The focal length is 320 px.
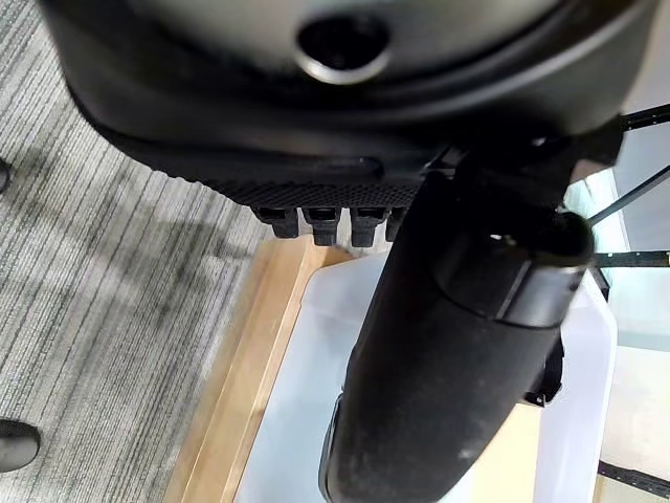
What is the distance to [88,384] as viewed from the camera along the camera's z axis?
42.5 centimetres

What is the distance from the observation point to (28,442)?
1.245 ft

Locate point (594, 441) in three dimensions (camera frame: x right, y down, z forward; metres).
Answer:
(0.359, 0.262, 0.466)

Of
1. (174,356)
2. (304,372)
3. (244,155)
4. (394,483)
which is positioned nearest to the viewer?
(244,155)

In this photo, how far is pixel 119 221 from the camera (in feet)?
1.469

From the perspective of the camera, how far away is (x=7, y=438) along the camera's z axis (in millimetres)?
359

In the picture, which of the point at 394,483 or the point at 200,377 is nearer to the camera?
the point at 394,483

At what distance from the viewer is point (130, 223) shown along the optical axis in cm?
45.4

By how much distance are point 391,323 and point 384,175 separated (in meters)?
0.033

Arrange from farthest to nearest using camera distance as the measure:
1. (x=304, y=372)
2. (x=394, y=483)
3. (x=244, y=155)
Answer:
1. (x=304, y=372)
2. (x=394, y=483)
3. (x=244, y=155)

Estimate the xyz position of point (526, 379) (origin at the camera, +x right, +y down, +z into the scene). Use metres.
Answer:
(0.038, 0.025, 0.069)

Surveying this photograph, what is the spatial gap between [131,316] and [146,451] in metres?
0.196

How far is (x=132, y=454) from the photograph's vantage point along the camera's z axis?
0.451m

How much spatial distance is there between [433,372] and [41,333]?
53.0cm

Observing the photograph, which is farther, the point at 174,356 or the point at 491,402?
the point at 174,356

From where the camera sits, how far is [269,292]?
0.515 m

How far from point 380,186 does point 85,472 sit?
58.2cm

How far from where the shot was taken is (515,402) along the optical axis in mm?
73

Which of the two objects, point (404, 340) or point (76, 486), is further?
point (76, 486)

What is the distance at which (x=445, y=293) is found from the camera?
0.208 feet

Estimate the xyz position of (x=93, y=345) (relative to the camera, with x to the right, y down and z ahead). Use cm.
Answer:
(-34.7, 11.0, 42.9)

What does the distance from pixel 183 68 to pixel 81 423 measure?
21.98 inches

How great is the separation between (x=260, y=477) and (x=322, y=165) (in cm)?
45.9
